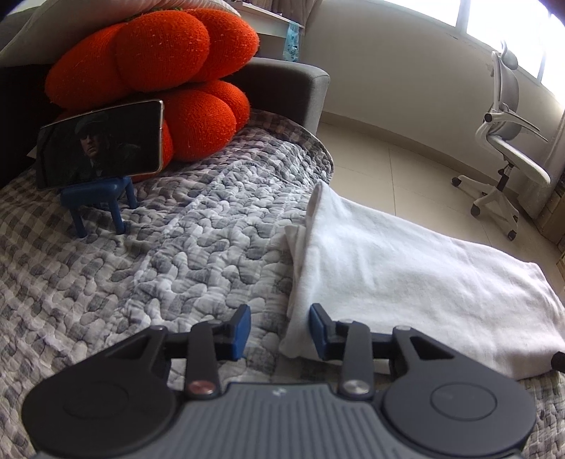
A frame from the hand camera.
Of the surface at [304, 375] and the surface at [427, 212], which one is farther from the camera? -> surface at [427, 212]
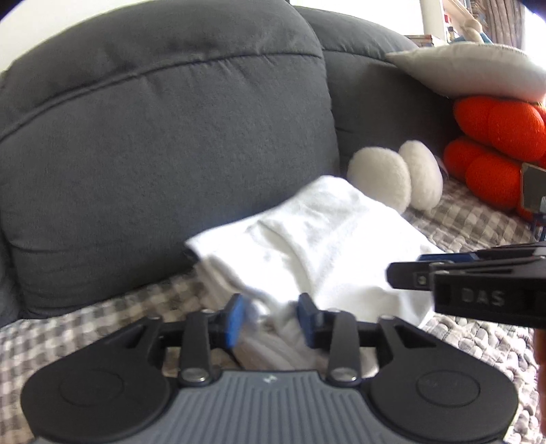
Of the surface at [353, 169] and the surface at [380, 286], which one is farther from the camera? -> surface at [353, 169]
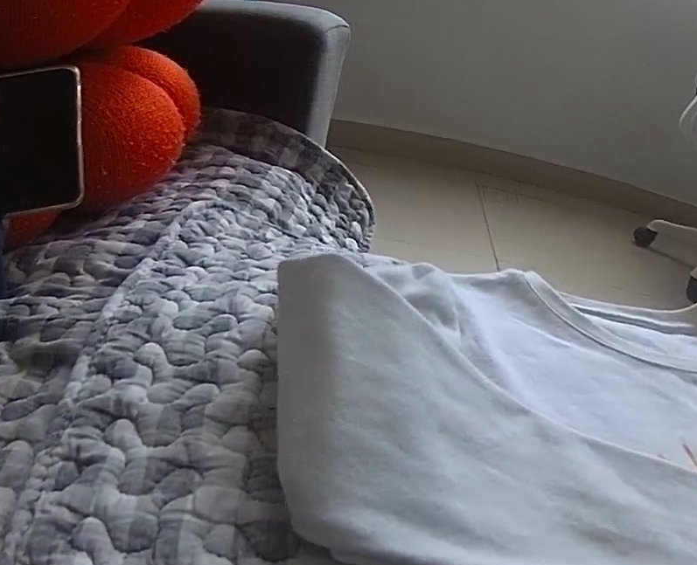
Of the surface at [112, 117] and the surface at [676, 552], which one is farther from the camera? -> surface at [112, 117]
